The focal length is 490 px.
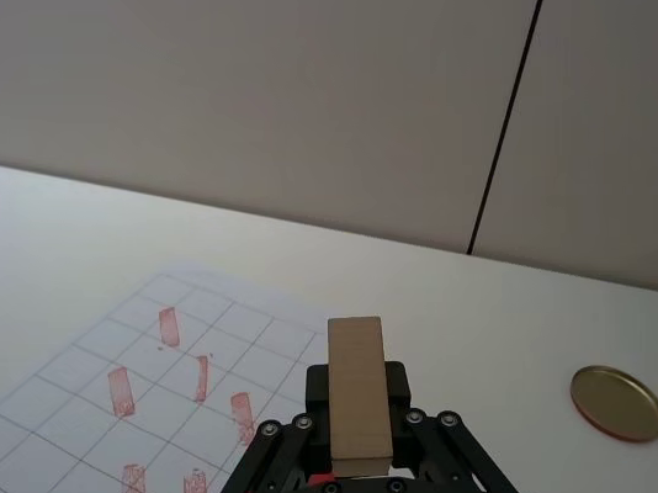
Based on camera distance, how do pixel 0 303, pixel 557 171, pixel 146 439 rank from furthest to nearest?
pixel 557 171 → pixel 0 303 → pixel 146 439

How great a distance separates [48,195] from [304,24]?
13.45 inches

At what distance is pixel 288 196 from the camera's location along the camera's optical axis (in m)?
0.536

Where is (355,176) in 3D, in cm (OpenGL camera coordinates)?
(2.8, 7.3, -50.8)

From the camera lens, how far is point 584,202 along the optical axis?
0.467 m

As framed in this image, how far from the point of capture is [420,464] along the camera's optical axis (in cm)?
13.9

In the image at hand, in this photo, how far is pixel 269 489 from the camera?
0.119m

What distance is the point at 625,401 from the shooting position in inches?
14.54

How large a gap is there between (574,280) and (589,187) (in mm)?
96

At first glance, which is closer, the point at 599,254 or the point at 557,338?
the point at 557,338

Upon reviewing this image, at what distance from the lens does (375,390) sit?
0.150 meters

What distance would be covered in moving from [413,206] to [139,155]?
1.016 feet

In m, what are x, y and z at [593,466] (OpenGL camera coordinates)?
(0.186, -0.155, -0.328)

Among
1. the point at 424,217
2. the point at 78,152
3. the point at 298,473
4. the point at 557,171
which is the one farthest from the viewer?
the point at 78,152

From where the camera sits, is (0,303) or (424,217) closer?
(0,303)

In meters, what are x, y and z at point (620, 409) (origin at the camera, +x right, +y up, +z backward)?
(0.227, -0.127, -0.364)

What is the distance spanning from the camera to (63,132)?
0.557 m

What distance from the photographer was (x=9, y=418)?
33.1 cm

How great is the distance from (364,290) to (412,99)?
18.7 centimetres

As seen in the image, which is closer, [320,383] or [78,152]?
[320,383]

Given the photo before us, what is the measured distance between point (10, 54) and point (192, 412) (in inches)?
17.36

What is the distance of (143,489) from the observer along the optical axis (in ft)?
0.971

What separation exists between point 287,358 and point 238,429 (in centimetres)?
7.1
